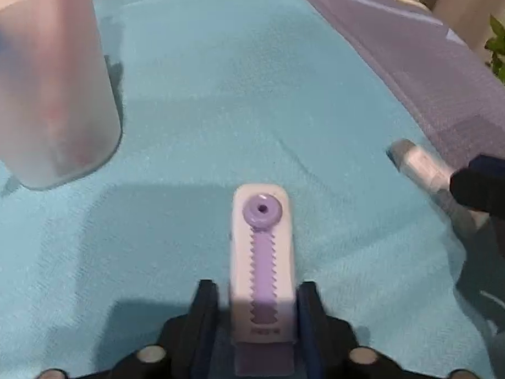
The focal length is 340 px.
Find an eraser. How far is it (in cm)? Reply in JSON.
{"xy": [264, 264], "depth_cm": 11.8}
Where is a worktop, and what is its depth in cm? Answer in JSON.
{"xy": [204, 67], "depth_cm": 19.2}
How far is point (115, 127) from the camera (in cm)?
15.0
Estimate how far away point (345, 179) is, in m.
0.16
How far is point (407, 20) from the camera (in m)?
0.26
